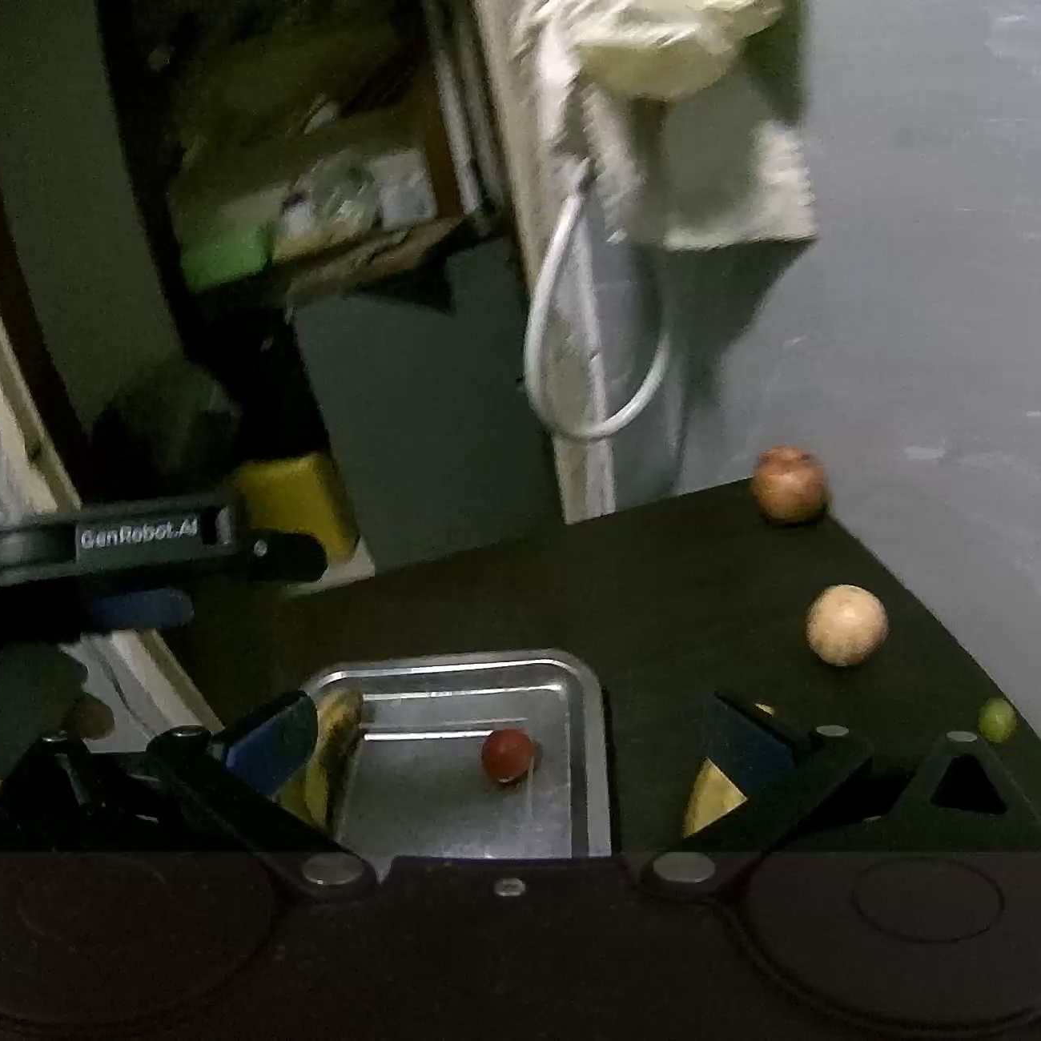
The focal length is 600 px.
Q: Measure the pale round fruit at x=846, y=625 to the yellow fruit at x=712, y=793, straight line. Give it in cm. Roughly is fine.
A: 14 cm
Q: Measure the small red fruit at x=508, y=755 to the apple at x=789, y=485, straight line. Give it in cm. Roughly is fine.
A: 30 cm
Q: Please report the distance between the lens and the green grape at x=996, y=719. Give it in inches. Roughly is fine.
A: 10 in
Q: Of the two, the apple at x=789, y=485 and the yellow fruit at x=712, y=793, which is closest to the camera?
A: the yellow fruit
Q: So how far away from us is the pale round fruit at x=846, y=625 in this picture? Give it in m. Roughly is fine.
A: 0.32 m
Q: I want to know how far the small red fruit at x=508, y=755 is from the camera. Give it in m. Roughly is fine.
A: 0.31 m
